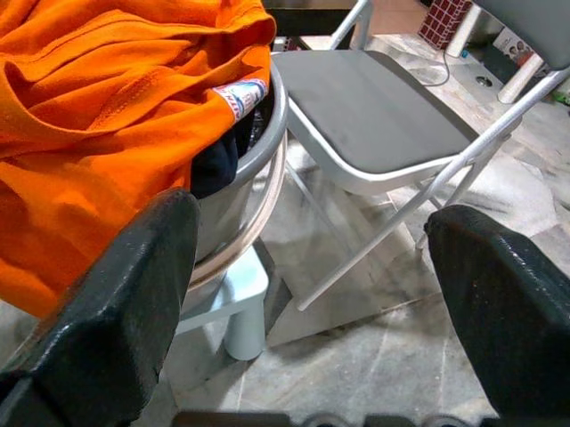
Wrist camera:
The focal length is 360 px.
the grey basket at (268, 133) compared to the small pale stool at (241, 294), nearer:
grey basket
camera range to the spot at pixel (534, 318) (meters):
0.06
the spot at pixel (376, 324) depth from viewpoint (meters):
0.88
measured depth of the spot at pixel (465, 228) (meters):
0.08
the spot at pixel (481, 228) z distance from camera (meters):
0.08
farther from camera (the spot at pixel (135, 253) vs the spot at pixel (57, 209)):
spot at pixel (57, 209)
the spot at pixel (34, 235) observed depth (meters):
0.18
distance between the spot at pixel (465, 228) and the grey basket at (268, 133) (meters):
0.24
